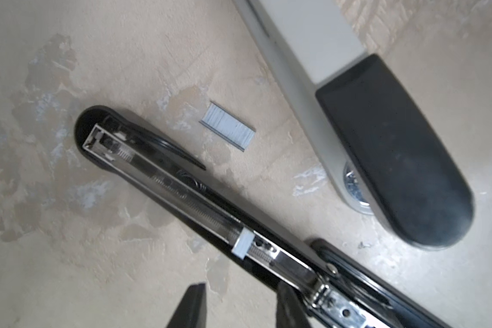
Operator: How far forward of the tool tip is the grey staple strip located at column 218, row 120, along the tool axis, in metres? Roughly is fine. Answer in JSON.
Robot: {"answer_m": 0.09}
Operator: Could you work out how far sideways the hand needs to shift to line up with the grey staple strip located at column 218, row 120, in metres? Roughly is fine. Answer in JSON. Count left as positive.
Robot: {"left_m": 0.01}
